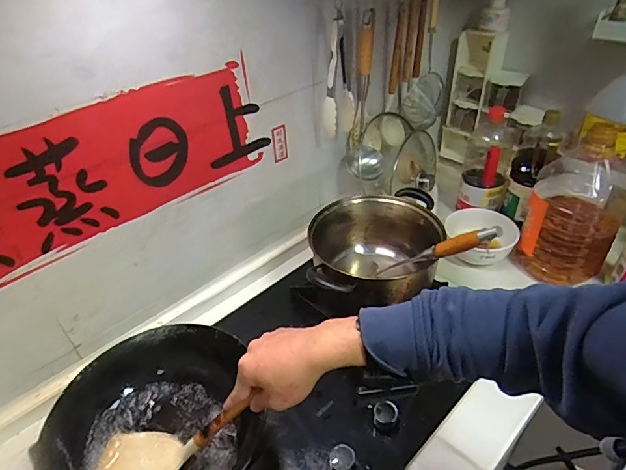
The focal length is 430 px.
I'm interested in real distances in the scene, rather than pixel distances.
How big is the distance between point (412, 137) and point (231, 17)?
54.8 centimetres

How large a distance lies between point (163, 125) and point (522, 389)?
61.8cm

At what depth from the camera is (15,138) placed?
557 millimetres

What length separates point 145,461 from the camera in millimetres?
580

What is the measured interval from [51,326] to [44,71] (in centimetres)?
39.4

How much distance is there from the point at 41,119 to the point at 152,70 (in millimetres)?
170

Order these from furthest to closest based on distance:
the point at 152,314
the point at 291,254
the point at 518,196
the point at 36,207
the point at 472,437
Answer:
the point at 518,196
the point at 291,254
the point at 152,314
the point at 472,437
the point at 36,207

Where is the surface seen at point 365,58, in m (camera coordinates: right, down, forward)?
(0.106, -0.358, 0.862)

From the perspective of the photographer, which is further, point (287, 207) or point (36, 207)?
point (287, 207)

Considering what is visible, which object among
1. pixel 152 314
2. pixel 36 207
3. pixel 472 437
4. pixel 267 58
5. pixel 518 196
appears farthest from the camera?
pixel 518 196

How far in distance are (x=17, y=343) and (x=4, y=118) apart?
0.343 metres

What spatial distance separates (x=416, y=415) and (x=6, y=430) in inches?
26.27

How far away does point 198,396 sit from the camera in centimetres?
68.2

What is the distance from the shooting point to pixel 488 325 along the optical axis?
1.338 ft

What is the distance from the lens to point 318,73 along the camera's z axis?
84.4 cm

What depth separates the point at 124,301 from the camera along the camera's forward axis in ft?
2.543

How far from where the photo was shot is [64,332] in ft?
2.326

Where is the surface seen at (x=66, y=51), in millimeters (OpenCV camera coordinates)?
(-321, -238, 554)

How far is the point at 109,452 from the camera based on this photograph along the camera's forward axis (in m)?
0.609

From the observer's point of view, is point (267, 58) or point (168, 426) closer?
point (168, 426)

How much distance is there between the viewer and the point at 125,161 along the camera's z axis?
0.669 metres

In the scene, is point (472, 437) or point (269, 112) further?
point (269, 112)

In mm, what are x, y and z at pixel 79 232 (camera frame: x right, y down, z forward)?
(-363, -4, 660)
